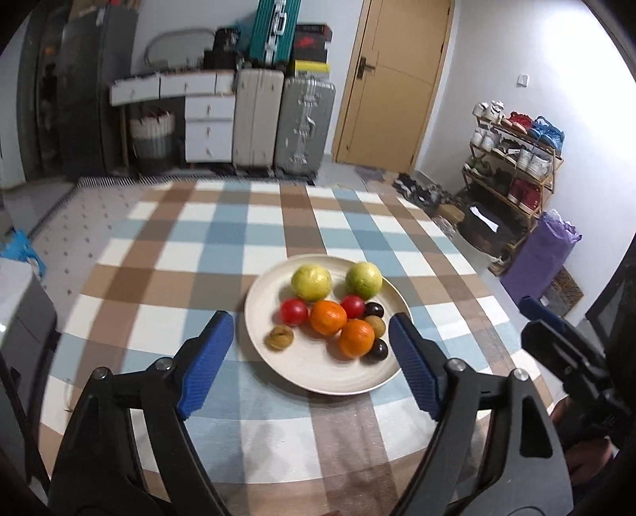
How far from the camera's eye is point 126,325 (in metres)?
0.216

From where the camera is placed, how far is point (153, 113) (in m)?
1.384

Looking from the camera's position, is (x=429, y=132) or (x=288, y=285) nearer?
(x=288, y=285)

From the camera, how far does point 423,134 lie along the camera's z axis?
215.0 cm

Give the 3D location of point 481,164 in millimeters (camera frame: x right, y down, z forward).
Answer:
(1177, -583, 1323)

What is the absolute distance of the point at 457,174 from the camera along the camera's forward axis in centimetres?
186.7

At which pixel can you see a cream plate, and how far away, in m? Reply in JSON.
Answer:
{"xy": [318, 381], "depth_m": 0.218}

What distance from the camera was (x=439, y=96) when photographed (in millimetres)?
1877

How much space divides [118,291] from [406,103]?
2.520m

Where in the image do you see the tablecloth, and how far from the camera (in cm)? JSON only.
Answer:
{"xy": [198, 254], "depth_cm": 33.7}

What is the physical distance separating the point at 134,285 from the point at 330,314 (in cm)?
26.0

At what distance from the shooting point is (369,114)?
6.498 feet

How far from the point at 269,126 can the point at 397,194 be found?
1.130 metres

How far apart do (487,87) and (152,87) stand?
2.550 metres

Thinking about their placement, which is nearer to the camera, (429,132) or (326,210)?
(326,210)

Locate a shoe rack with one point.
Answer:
[517,159]

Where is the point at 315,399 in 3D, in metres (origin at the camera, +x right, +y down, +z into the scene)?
(0.004, 0.148, 0.207)

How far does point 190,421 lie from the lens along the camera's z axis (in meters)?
0.161

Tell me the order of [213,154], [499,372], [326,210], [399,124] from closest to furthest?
[499,372]
[326,210]
[213,154]
[399,124]

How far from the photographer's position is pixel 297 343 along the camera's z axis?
25.3cm
